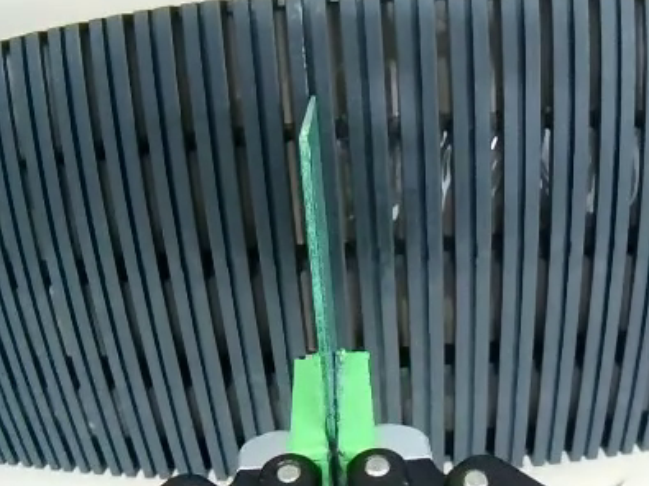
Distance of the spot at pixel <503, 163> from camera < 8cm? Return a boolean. False
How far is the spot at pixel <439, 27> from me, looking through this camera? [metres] 0.166m.
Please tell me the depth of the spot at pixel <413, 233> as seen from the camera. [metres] 0.185m.
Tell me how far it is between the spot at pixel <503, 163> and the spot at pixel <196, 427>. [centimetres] 14.8cm.
